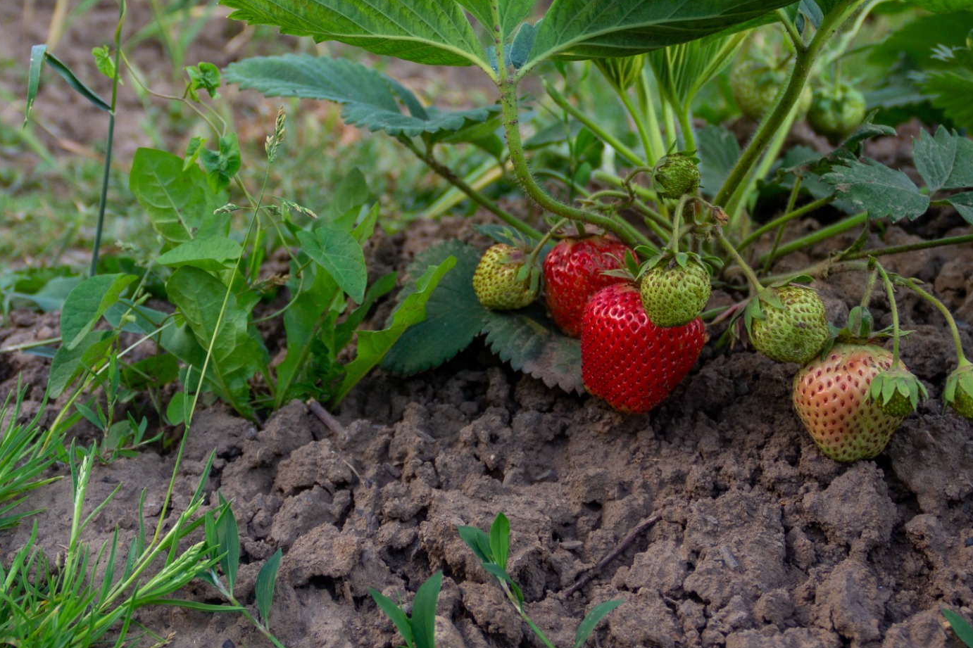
Can the hand, opened 2 inches, get around the red ripe strawberry seen at (633, 351)? (yes/no)
Yes
Is the width of the unripe green strawberry seen at (854, 400) above 0.5 inches? (yes/no)
Yes
How far does the camera sit from the red ripe strawberry seen at (633, 351) (inches)?
12.4 inches
